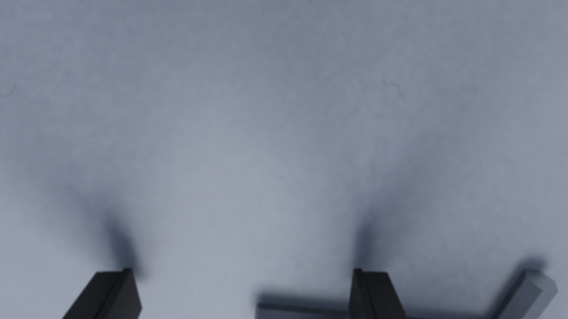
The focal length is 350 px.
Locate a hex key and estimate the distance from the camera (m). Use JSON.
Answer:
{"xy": [510, 310], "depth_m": 0.104}

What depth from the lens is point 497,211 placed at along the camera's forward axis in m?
0.093

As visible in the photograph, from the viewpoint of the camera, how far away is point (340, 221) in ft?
0.307

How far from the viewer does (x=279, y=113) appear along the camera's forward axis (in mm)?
79

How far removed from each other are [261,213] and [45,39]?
6.0 cm

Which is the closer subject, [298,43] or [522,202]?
[298,43]

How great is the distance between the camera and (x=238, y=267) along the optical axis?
10.0 cm

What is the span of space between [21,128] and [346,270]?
89 mm

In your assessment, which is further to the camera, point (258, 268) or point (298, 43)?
point (258, 268)

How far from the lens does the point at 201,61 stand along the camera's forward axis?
0.239ft

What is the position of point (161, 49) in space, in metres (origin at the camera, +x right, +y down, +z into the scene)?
(-0.025, -0.022, 0.071)

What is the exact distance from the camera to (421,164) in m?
0.086

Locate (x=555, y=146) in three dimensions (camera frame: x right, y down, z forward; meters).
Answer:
(0.065, -0.003, 0.084)

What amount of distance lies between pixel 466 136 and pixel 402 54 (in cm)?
2.6

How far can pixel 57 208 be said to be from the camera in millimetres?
89

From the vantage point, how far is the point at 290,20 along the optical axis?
0.228 feet

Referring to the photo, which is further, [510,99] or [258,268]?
[258,268]

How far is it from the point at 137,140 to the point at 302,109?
0.126 ft
